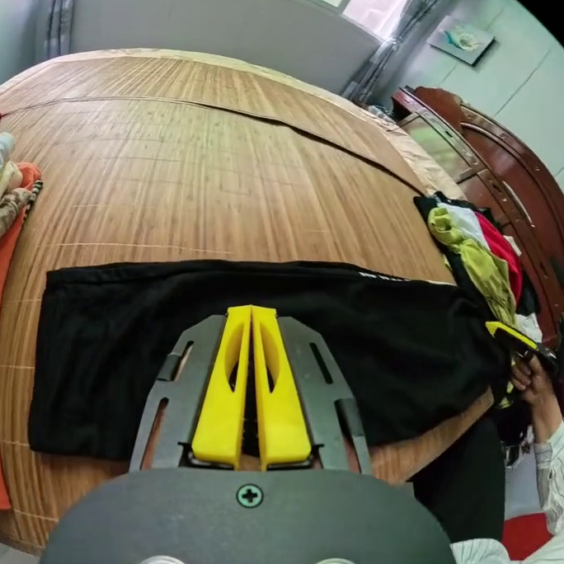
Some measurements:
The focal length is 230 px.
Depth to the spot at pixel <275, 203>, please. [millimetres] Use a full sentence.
The spot at pixel <275, 203> is at a depth of 426 millimetres.
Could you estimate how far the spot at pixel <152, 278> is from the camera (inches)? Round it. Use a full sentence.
The spot at pixel <152, 278> appears at a camera distance of 10 inches.
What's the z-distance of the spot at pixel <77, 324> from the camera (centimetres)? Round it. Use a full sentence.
The spot at pixel <77, 324> is at a depth of 19 centimetres.
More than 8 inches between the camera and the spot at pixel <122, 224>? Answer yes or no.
yes
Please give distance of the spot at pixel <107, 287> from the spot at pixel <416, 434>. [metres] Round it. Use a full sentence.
The direct distance between the spot at pixel <107, 287> and the spot at pixel <416, 434> works out to 0.50 metres.
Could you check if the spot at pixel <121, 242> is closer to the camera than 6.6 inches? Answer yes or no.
no
